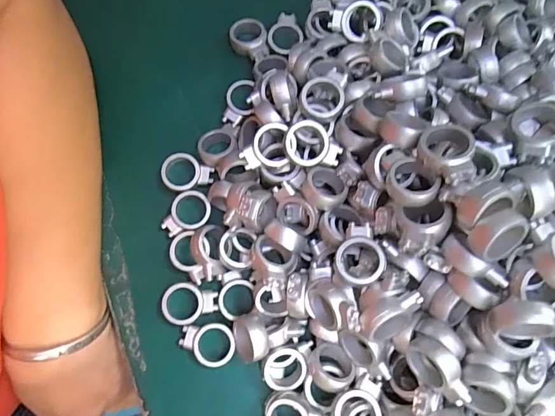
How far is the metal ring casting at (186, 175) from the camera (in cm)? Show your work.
Edges: (160, 172), (213, 172)
True size ≈ 3.6 cm
Size in the image = 213 - 160 = 53 px
Focal length ≈ 400 px
Distance from the camera = focal length × true size / size in the image = 400 × 3.6 / 53 = 27.2 cm
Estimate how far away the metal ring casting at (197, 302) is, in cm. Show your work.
Edges: (160, 304), (217, 304)
True size ≈ 3.6 cm
Size in the image = 217 - 160 = 57 px
Distance from the camera = focal length × true size / size in the image = 400 × 3.6 / 57 = 25.3 cm
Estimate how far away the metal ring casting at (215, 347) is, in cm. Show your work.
Edges: (179, 344), (235, 344)
True size ≈ 3.5 cm
Size in the image = 235 - 179 = 56 px
Distance from the camera = focal length × true size / size in the image = 400 × 3.5 / 56 = 25.0 cm
